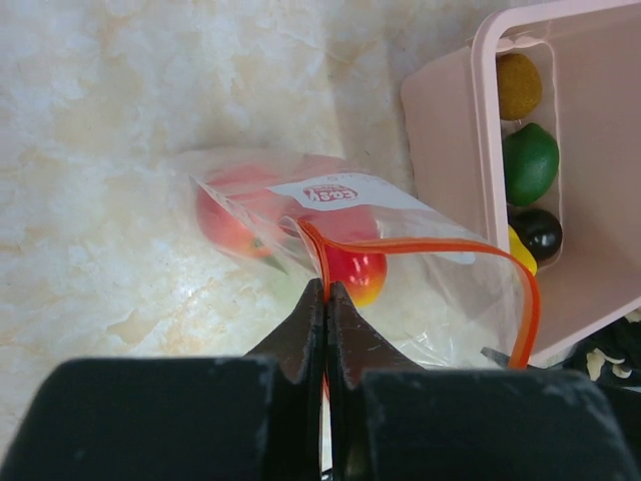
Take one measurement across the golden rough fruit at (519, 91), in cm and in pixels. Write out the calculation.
Actual span ~ 6.5 cm
Opposite edges: (518, 54), (521, 118)
Apparent span = sqrt((521 - 518)**2 + (118 - 54)**2) = 64 px
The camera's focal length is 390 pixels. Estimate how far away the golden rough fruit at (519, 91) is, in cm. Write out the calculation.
Depth = focal length * actual span / apparent span = 390 * 6.5 / 64 = 39.6 cm
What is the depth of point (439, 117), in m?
0.340
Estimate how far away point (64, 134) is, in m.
0.300
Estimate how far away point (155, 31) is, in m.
0.310
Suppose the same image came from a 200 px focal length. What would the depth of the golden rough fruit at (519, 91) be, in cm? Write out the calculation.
Depth = focal length * actual span / apparent span = 200 * 6.5 / 64 = 20.3 cm
